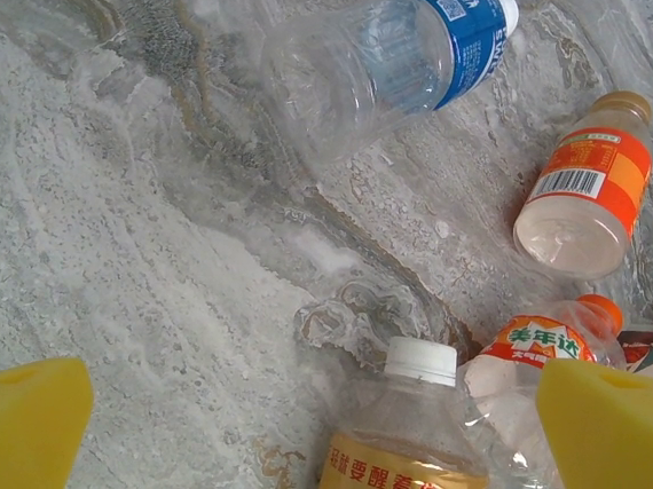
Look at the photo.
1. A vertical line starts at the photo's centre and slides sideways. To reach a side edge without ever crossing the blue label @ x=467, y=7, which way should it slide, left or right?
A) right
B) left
B
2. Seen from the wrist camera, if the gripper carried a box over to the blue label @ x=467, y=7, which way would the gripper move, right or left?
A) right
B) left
A
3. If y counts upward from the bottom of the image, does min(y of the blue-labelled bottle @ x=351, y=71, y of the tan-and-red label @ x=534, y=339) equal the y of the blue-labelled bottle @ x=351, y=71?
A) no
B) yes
A
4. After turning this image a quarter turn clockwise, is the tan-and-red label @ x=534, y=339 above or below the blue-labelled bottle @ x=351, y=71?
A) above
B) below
B
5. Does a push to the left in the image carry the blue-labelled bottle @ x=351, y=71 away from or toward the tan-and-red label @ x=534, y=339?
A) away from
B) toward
A
